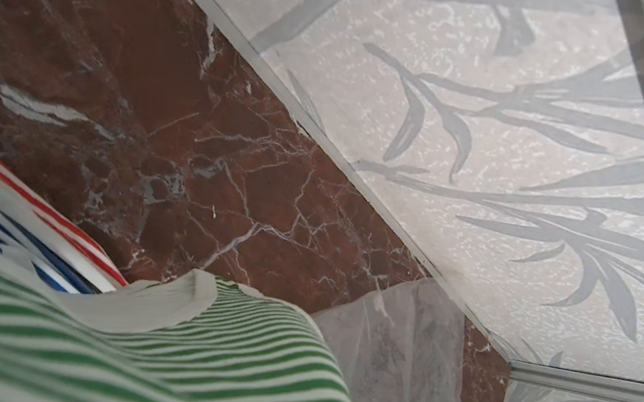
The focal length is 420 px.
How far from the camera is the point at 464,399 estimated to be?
2.418ft

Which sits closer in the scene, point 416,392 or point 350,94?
point 350,94

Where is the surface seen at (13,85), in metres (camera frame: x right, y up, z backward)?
(-0.243, 0.085, -0.355)

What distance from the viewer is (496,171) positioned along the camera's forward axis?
0.50 metres

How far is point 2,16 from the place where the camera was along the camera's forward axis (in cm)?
35.5

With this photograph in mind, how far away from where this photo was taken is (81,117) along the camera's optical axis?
1.261 feet

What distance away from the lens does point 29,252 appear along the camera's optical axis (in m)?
0.31

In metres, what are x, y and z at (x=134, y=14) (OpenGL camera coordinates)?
(-0.177, 0.167, -0.421)

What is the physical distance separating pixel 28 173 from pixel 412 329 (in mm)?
504

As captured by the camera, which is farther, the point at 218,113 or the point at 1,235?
the point at 218,113

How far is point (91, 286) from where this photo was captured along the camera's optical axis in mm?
341

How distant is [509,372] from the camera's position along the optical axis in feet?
2.79

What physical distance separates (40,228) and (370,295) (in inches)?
15.54

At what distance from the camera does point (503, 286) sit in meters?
0.70

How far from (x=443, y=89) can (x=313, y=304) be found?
0.29m

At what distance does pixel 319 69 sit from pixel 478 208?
27.7 cm

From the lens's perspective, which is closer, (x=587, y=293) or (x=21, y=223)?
(x=21, y=223)

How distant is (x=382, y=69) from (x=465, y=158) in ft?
0.49

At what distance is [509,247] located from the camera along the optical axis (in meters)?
0.60

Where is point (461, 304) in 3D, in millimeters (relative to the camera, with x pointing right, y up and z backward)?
(268, -184, -781)

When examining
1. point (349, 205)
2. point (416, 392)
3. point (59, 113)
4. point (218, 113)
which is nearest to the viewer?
point (59, 113)

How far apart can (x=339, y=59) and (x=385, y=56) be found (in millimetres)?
58

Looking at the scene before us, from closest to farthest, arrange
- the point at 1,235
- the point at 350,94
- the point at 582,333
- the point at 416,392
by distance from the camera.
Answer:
the point at 1,235 → the point at 350,94 → the point at 416,392 → the point at 582,333
